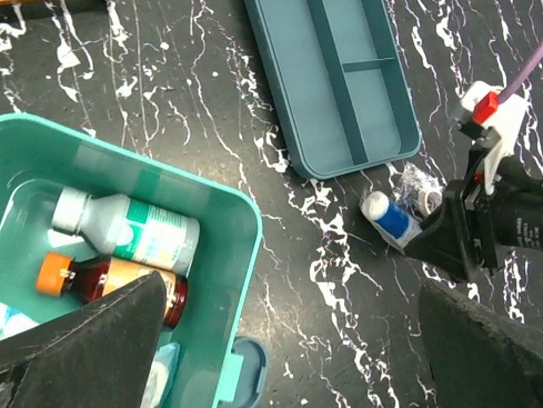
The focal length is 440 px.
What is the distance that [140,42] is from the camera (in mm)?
385

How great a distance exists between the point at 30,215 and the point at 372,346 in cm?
33.3

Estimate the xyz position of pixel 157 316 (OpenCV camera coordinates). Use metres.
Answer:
(-0.037, 0.037, 0.142)

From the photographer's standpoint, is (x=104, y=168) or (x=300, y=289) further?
(x=300, y=289)

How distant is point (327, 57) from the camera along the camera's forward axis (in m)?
0.457

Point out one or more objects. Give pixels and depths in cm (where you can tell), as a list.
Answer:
- orange-capped brown bottle (114,281)
- white bottle (130,227): 31.1 cm

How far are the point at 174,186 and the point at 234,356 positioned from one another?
0.111 m

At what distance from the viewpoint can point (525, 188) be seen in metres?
0.339

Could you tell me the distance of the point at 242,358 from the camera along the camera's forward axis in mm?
252

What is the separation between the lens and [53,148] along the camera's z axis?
259mm

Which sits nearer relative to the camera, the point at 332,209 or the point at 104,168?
the point at 104,168

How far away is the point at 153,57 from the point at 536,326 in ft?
1.857

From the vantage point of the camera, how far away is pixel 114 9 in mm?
380

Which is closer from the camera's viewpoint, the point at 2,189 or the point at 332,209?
the point at 2,189

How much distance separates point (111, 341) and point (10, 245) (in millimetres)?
257

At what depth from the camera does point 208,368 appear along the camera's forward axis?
26.5 centimetres

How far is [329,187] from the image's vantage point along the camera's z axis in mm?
444

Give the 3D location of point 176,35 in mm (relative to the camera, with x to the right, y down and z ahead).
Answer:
(-84, -149, 399)
